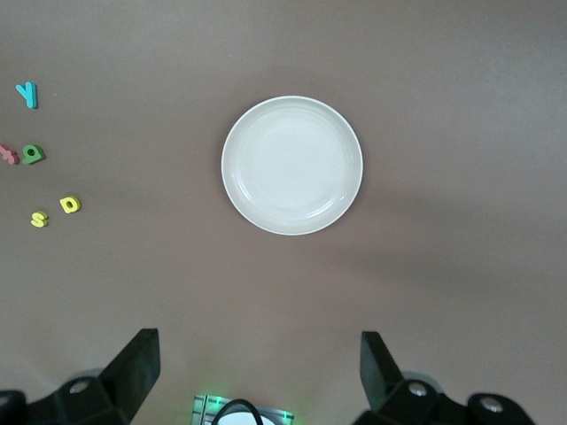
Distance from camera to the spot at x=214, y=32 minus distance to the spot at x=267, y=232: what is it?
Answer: -0.091 m
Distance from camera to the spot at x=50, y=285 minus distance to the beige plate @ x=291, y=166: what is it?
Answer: 0.097 m
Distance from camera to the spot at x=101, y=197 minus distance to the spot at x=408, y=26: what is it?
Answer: 0.101 m
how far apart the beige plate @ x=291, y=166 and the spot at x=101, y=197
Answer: 0.305 m
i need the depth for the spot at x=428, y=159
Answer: 0.492 m
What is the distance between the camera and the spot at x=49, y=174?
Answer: 0.529 m
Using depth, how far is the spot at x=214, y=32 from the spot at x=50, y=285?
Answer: 0.509 m
